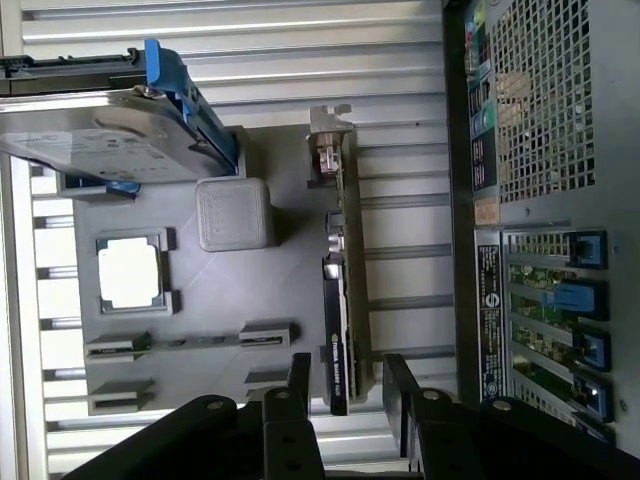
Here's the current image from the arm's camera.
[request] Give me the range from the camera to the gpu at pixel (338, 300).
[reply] 22.4 cm
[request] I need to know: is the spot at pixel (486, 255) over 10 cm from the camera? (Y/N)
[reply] Y
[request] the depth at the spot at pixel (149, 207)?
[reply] 29.5 cm
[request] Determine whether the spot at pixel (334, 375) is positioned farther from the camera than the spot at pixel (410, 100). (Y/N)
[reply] N
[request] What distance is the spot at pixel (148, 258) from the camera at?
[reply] 28.2 cm
